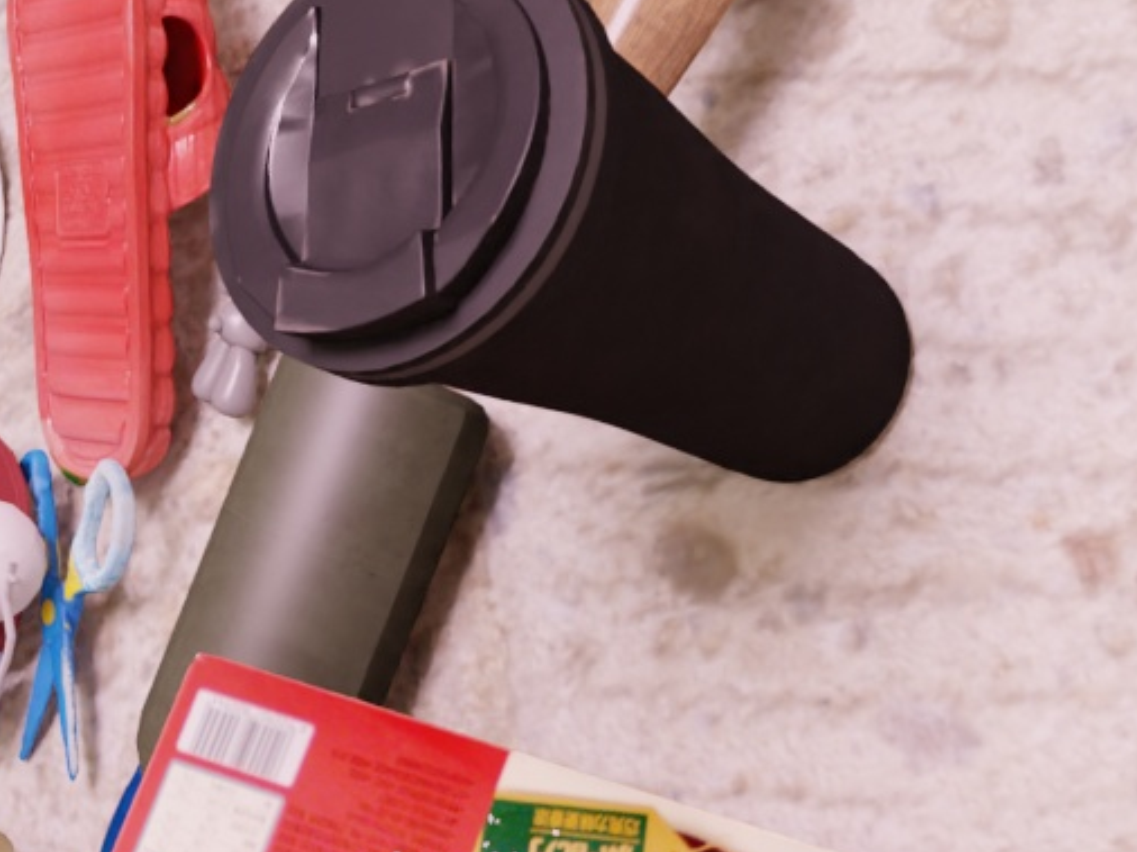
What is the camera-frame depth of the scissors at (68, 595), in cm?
75.0
